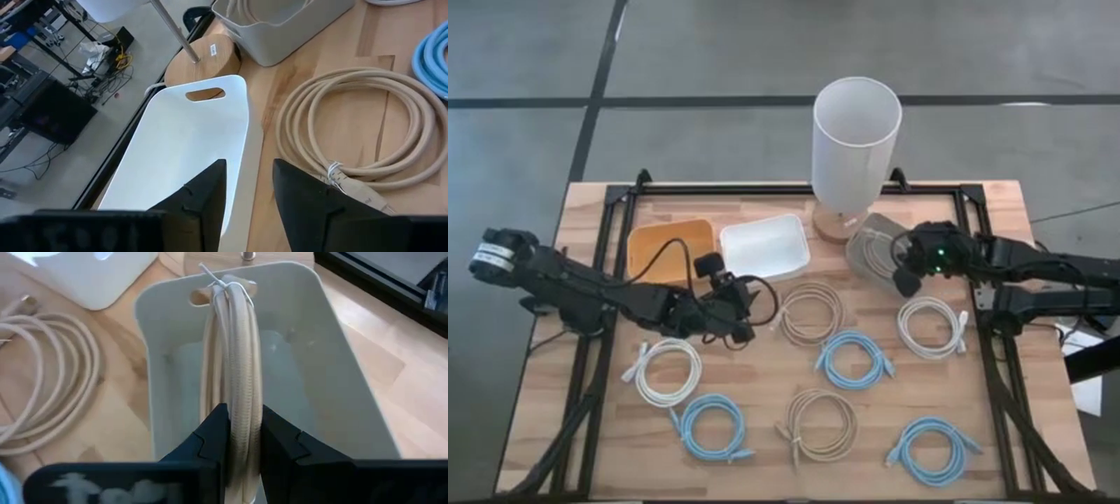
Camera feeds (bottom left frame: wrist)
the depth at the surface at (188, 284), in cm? Looks like 17.3 cm.
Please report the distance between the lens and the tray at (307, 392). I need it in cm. Around 20.7 cm.
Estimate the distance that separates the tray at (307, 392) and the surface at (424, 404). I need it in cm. Roughly 10.8 cm.
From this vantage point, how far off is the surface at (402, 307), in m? That's 0.242 m.
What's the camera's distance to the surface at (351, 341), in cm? Approximately 23.3 cm.
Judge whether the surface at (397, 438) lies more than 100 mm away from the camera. yep
